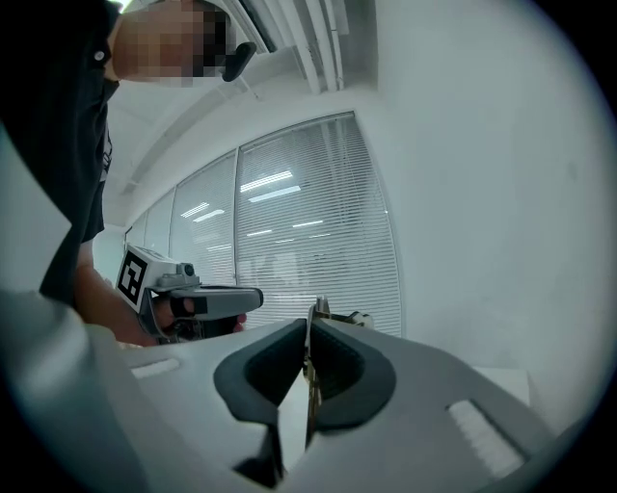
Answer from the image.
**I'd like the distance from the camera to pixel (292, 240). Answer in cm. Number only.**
103.5

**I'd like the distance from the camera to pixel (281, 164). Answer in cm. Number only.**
113.5

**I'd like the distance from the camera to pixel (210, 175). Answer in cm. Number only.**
139.2

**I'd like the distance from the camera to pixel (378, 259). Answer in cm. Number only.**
85.6

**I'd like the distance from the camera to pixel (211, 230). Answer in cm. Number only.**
128.2

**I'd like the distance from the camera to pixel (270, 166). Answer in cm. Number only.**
116.8

